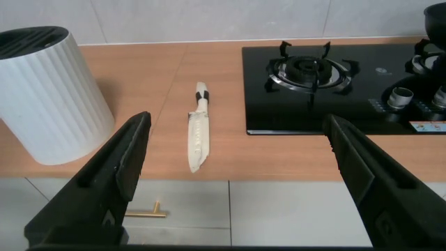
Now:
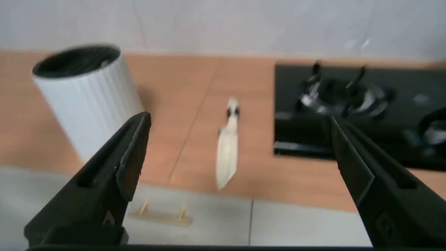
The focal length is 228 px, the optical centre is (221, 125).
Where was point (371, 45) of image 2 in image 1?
[333, 24]
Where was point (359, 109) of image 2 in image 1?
[327, 84]
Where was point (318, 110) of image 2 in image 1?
[288, 88]
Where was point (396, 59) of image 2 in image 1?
[356, 37]
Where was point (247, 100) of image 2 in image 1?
[216, 83]
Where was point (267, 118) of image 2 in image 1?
[239, 98]
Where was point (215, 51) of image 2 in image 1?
[180, 38]
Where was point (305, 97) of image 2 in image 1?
[274, 77]
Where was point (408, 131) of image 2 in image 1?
[373, 100]
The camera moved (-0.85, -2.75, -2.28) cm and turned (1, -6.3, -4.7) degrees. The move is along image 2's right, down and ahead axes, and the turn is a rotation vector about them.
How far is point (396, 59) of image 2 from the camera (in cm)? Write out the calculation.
In image 1: (356, 37)
Lens distortion: small
Corrected for the turn = (356, 37) rotated by (-1, 6.3, 4.7) degrees = (399, 48)
Disparity in y = 48 - 59 = -11 px
Pixels from centre = 48 - 125 = -77 px
Depth = (focal length × move down - pixels from centre × move ahead) / disparity = (228 × (-2.75) - (-77) × (-2.28)) / (-11) = (-627 - 175.56) / (-11) = -802.56 / (-11) = 73.0 cm
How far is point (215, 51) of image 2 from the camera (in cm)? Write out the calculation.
In image 1: (180, 38)
Lens distortion: small
Corrected for the turn = (180, 38) rotated by (-1, 6.3, 4.7) degrees = (213, 42)
Disparity in y = 42 - 51 = -9 px, too small to triangulate
Depth ≈ 83.2 cm
